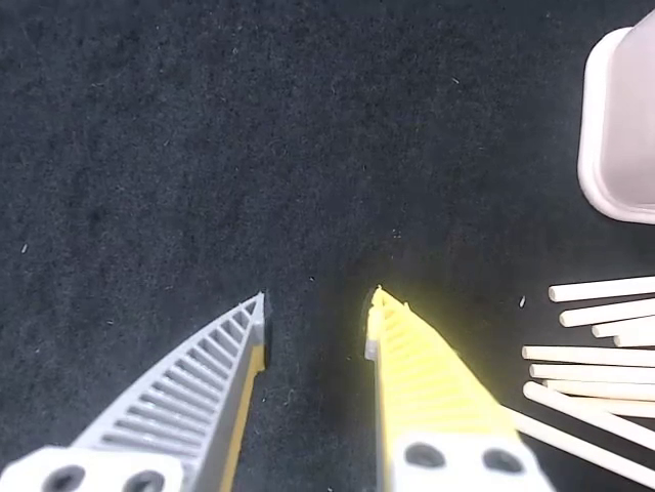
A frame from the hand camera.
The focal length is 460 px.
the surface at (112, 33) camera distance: 0.178 m
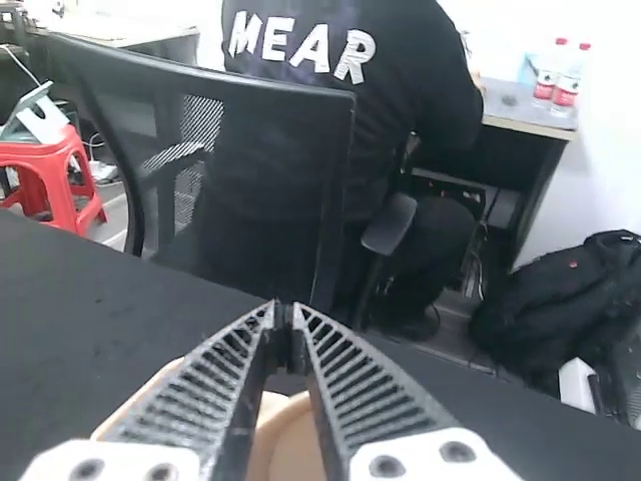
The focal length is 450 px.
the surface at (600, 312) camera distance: 1.157 m
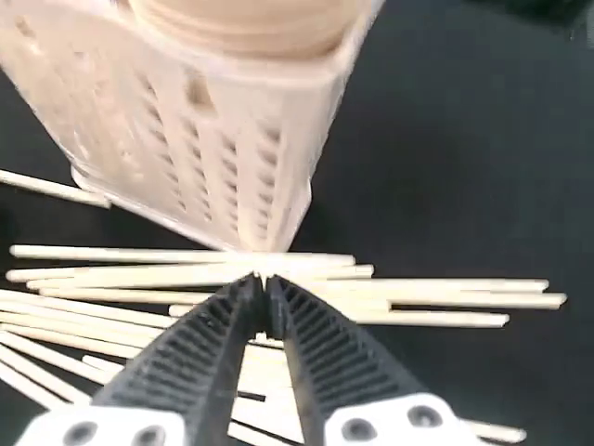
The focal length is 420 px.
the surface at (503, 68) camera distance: 0.325 m
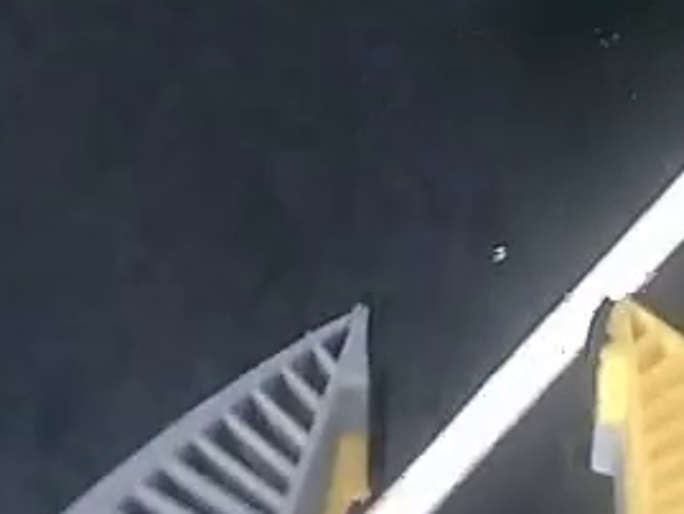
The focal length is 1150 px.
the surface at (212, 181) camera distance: 0.185 m
